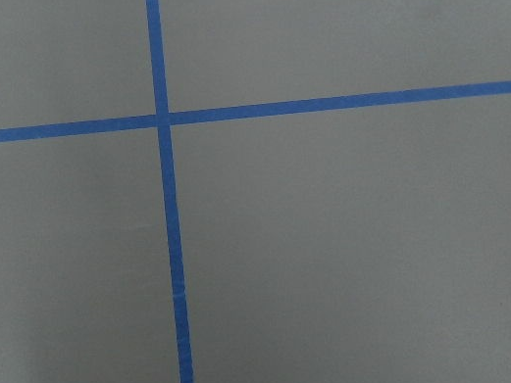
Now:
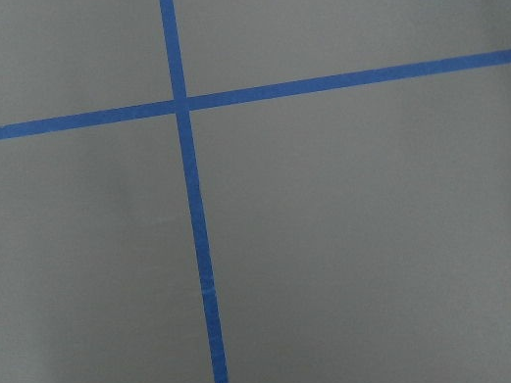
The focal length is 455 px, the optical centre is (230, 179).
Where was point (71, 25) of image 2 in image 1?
[63, 40]
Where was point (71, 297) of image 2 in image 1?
[48, 295]
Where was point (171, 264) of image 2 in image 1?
[145, 269]
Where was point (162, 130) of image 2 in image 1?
[143, 142]
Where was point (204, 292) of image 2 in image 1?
[175, 296]
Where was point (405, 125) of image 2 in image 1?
[369, 149]
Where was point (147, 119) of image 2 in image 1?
[130, 131]
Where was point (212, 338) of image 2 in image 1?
[180, 340]
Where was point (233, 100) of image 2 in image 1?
[212, 117]
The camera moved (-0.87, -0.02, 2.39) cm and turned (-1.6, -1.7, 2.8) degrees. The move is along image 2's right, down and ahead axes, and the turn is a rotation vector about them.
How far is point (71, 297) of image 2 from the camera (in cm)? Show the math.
In image 1: (48, 295)
Lens distortion: small
With the camera's turn undone = (48, 295) rotated by (1.6, 1.7, -2.8) degrees = (70, 289)
Shift in y = 289 - 297 = -8 px, too small to triangulate
Estimated depth ~ 33.3 cm
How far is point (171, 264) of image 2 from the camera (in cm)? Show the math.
In image 1: (145, 269)
Lens distortion: small
With the camera's turn undone = (145, 269) rotated by (1.6, 1.7, -2.8) degrees = (163, 259)
Shift in x = 163 - 171 = -8 px, too small to triangulate
Estimated depth ~ 33.4 cm
